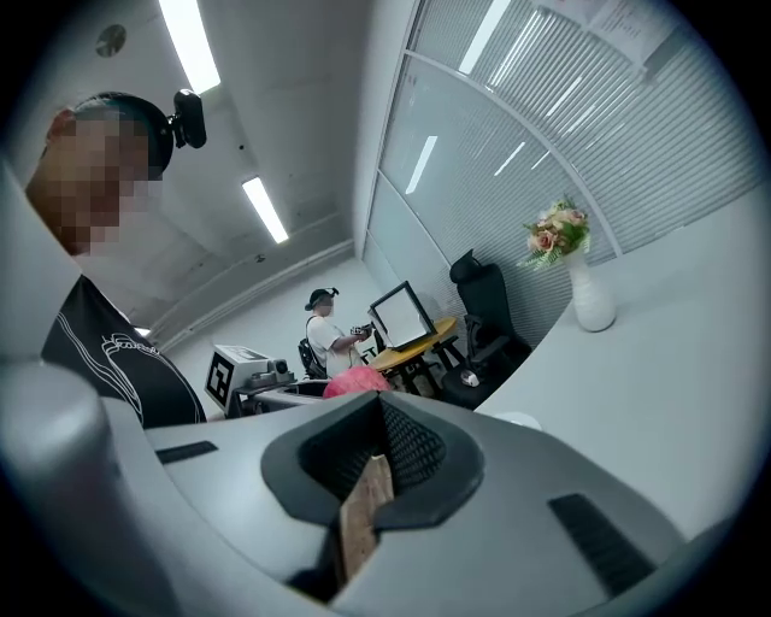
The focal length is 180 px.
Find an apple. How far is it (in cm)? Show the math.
Position in the image: (355, 381)
Edge pixels: (327, 383), (382, 376)
Apparent span = √((382 - 327)² + (383 - 376)²) = 55 px
True span ≈ 5.4 cm
Depth = focal length · true span / apparent span = 180 · 5.4 / 55 = 17.7 cm
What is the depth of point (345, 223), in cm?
359.5
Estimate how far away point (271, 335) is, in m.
3.48
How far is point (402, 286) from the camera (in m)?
1.41
